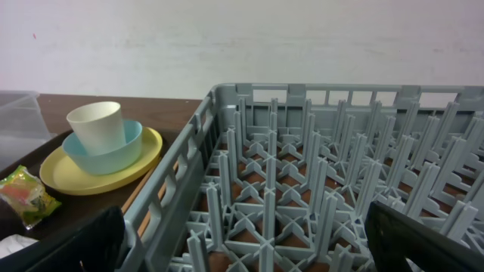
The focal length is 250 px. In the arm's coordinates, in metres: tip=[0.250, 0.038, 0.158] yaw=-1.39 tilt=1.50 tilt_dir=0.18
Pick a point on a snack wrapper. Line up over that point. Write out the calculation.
Snack wrapper: pixel (23, 189)
Spot straight below the gripper: below the picture
Error right in the picture: about -0.328 m
Error up in the picture: about 0.205 m
Picture right, in the arm's axes = (cos(yaw), sin(yaw)) = (cos(-1.39), sin(-1.39)) = (0.180, -0.984)
Picture up, in the arm's axes = (-sin(yaw), cos(yaw)) = (0.984, 0.180)
Move = error right * picture right + error up * picture up = -0.328 * (0.180, -0.984) + 0.205 * (0.984, 0.180) = (0.143, 0.360) m
New position = tip + move = (0.250, 0.038) + (0.143, 0.360) = (0.393, 0.398) m
Length of the move = sqrt(0.143^2 + 0.360^2) = 0.387 m
Lined up to begin with (within 0.02 m)? 0.387 >= 0.02, so no
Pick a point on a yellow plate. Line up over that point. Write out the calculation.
Yellow plate: pixel (63, 176)
Spot straight below the gripper: below the picture
Error right in the picture: about -0.284 m
Error up in the picture: about 0.231 m
Picture right, in the arm's axes = (cos(yaw), sin(yaw)) = (cos(-1.39), sin(-1.39)) = (0.180, -0.984)
Picture up, in the arm's axes = (-sin(yaw), cos(yaw)) = (0.984, 0.180)
Move = error right * picture right + error up * picture up = -0.284 * (0.180, -0.984) + 0.231 * (0.984, 0.180) = (0.176, 0.321) m
New position = tip + move = (0.250, 0.038) + (0.176, 0.321) = (0.426, 0.359) m
Length of the move = sqrt(0.176^2 + 0.321^2) = 0.366 m
Lined up to begin with (within 0.02 m)? 0.366 >= 0.02, so no
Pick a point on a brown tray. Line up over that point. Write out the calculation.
Brown tray: pixel (81, 206)
Spot straight below the gripper: below the picture
Error right in the picture: about -0.226 m
Error up in the picture: about 0.176 m
Picture right, in the arm's axes = (cos(yaw), sin(yaw)) = (cos(-1.39), sin(-1.39)) = (0.180, -0.984)
Picture up, in the arm's axes = (-sin(yaw), cos(yaw)) = (0.984, 0.180)
Move = error right * picture right + error up * picture up = -0.226 * (0.180, -0.984) + 0.176 * (0.984, 0.180) = (0.133, 0.254) m
New position = tip + move = (0.250, 0.038) + (0.133, 0.254) = (0.383, 0.292) m
Length of the move = sqrt(0.133^2 + 0.254^2) = 0.287 m
Lined up to begin with (within 0.02 m)? 0.287 >= 0.02, so no
